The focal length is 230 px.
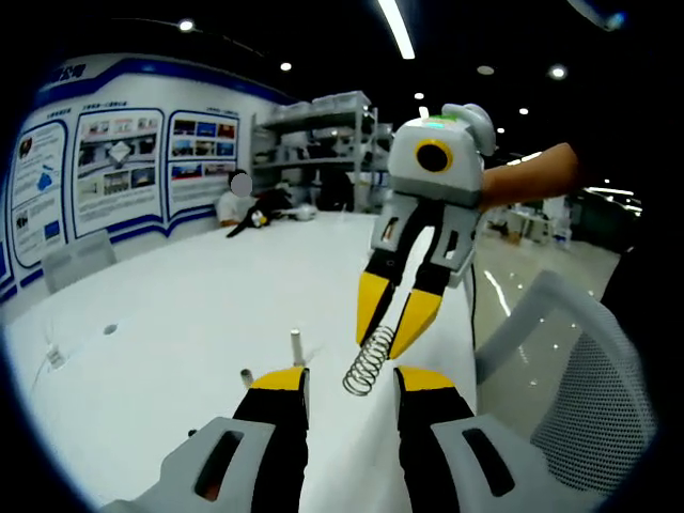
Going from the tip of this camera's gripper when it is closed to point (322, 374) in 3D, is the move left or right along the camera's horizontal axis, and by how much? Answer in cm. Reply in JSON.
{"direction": "left", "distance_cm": 3.7}

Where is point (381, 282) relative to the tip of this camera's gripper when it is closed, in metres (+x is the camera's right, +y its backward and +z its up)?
(0.018, -0.032, 0.045)

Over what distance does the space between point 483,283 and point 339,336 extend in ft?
8.978

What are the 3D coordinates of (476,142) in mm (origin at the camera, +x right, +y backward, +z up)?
(95, -133, 89)

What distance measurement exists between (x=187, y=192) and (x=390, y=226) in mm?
2398

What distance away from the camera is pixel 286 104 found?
278.8 cm

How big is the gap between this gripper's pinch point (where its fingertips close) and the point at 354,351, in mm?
200

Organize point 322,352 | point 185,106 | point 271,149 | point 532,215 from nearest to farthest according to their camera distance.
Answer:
point 322,352, point 185,106, point 271,149, point 532,215

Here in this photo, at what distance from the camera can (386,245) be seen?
0.164 metres

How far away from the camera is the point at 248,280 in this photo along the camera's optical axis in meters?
0.512

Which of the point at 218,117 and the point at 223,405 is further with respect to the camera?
the point at 218,117

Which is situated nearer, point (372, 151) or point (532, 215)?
point (372, 151)

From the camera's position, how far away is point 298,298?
444 mm

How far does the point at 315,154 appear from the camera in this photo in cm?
219.3

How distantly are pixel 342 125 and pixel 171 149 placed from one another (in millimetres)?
2018

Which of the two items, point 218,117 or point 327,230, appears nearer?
point 327,230

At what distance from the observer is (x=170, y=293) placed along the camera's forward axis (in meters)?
0.417

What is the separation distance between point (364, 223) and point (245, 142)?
212.4cm

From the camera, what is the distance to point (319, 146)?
2167mm

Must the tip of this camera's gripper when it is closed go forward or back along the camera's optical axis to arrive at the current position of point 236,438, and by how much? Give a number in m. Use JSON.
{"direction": "back", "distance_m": 0.061}

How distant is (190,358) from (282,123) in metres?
2.827

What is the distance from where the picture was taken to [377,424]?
18.9cm

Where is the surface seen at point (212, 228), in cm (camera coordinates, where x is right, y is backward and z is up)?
(-152.1, -218.5, 37.3)

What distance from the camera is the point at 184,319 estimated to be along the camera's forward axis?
0.335 metres

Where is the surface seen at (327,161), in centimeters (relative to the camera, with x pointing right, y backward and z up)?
(-20.7, -208.6, 98.6)

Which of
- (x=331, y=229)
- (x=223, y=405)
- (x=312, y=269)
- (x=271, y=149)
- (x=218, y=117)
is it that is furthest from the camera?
(x=271, y=149)

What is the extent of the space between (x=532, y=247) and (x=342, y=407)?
5.422 m
